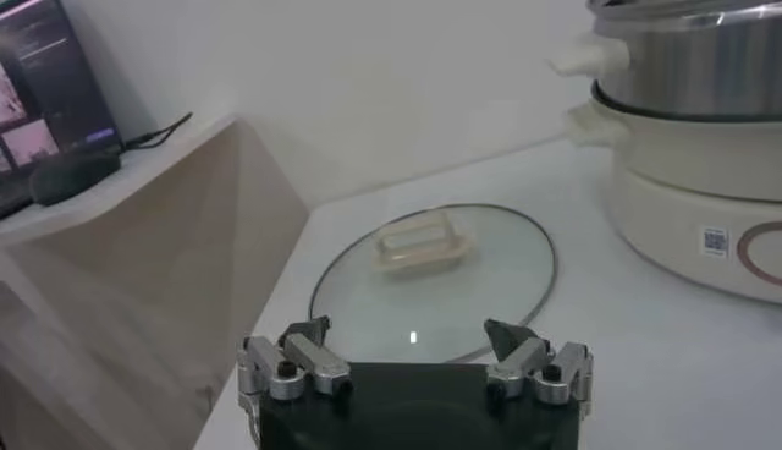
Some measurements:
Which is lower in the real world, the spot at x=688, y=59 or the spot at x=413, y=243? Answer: the spot at x=413, y=243
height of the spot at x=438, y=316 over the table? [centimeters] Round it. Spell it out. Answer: zero centimetres
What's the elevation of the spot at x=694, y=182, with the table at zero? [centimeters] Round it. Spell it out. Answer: ten centimetres
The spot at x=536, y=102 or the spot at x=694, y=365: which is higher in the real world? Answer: the spot at x=536, y=102
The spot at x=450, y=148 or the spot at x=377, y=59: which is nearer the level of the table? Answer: the spot at x=450, y=148
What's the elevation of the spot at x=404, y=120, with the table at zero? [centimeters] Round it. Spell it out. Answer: ten centimetres
